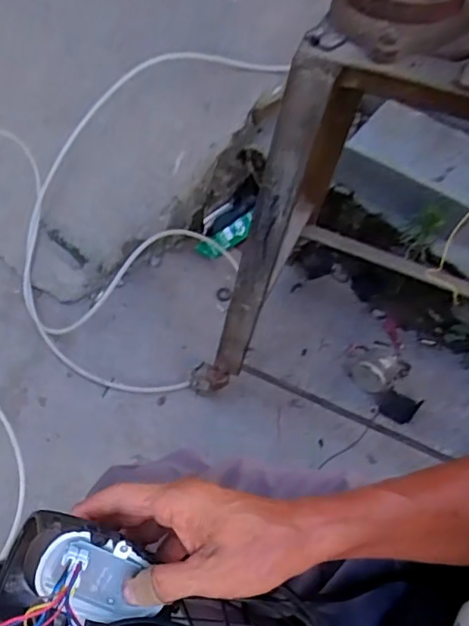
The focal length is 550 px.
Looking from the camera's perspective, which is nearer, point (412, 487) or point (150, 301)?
point (412, 487)

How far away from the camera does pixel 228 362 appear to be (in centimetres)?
122.6

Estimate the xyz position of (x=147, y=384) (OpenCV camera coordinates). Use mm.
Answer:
(-212, 184, 1294)

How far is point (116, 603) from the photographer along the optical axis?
0.332 m

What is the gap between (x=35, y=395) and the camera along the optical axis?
4.066 ft

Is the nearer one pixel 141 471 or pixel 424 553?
pixel 424 553

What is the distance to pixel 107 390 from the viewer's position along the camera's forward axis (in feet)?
4.162

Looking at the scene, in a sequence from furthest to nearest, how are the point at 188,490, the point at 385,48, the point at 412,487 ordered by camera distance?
the point at 385,48, the point at 412,487, the point at 188,490

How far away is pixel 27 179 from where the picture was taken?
1.450 metres

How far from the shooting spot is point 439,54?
0.843 metres

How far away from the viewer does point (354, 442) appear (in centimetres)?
126.3

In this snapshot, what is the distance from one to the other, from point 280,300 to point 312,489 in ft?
3.064

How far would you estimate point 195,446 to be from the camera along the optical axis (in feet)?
3.999

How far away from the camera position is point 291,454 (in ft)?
4.033

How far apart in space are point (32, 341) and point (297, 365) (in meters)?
0.661

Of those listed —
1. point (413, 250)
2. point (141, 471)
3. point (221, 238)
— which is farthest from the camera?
point (221, 238)

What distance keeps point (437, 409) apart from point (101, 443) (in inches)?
30.49

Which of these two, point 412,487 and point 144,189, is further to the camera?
point 144,189

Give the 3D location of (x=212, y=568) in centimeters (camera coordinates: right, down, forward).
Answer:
(-1.3, 15.4, 30.4)

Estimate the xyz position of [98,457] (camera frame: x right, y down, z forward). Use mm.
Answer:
(-318, 341, 1206)

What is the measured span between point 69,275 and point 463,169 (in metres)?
0.939

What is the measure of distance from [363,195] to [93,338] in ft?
2.401

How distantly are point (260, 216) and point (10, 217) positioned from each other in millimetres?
811
